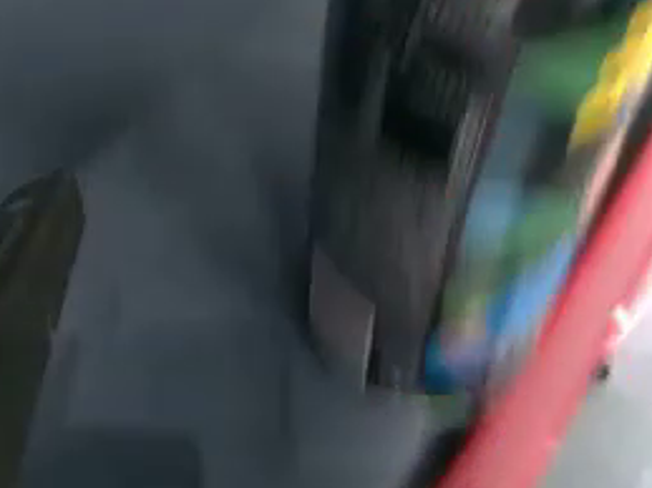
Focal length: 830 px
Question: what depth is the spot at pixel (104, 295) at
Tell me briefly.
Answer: About 24.7 cm from the camera.

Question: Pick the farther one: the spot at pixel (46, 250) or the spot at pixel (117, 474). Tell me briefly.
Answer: Probably the spot at pixel (117, 474).

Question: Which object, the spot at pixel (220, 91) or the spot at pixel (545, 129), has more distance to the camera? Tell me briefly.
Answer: the spot at pixel (220, 91)

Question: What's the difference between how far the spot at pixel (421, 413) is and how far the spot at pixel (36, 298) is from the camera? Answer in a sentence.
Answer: Depth difference is 11.5 cm.

